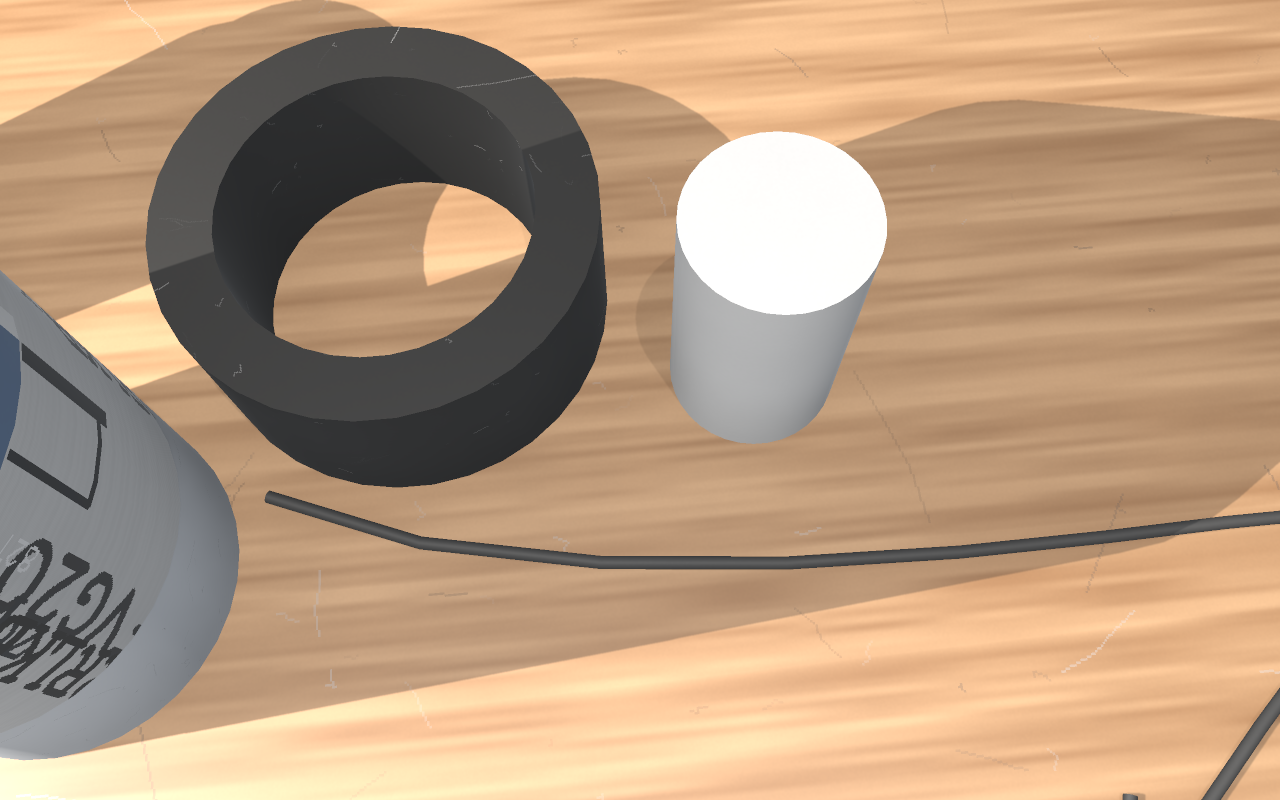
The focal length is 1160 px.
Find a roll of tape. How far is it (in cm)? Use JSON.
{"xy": [342, 150], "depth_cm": 31.0}
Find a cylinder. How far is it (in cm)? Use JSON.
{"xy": [769, 281], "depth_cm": 23.4}
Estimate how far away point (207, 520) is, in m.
0.272
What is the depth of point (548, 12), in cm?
35.5
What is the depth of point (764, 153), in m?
0.246
